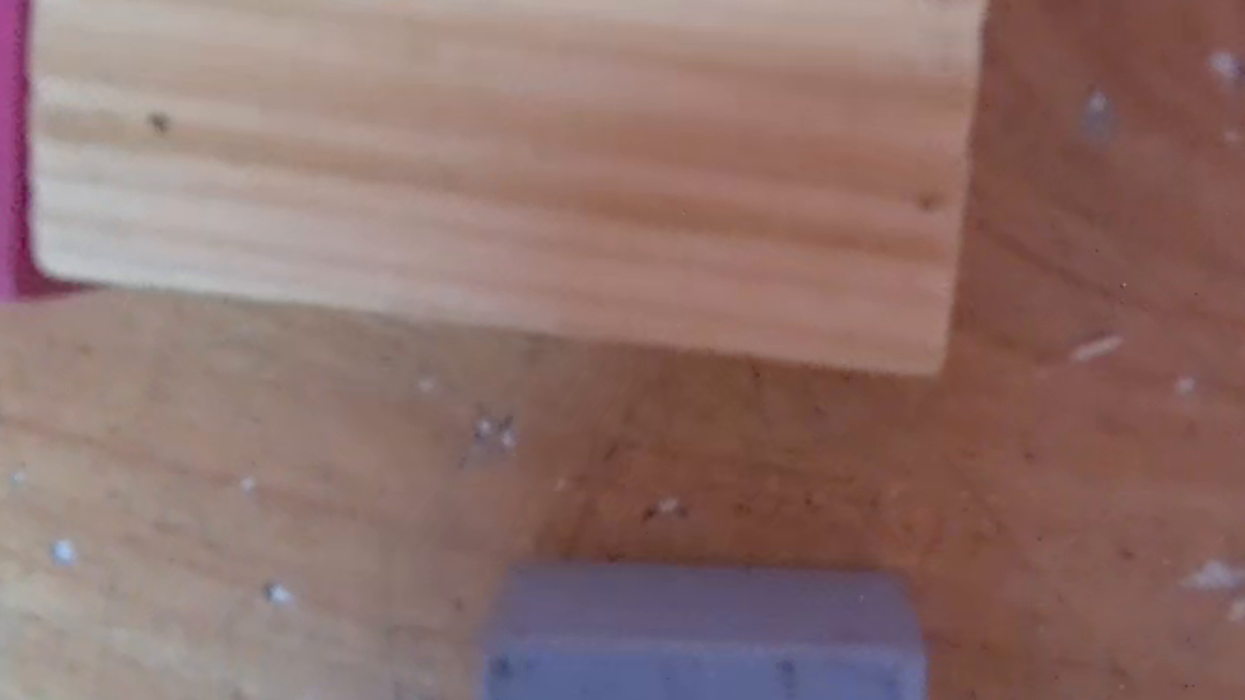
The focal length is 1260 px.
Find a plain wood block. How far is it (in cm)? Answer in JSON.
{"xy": [482, 71], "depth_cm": 7.8}
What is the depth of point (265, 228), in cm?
8.1
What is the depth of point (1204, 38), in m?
0.09
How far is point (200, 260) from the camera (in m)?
0.08
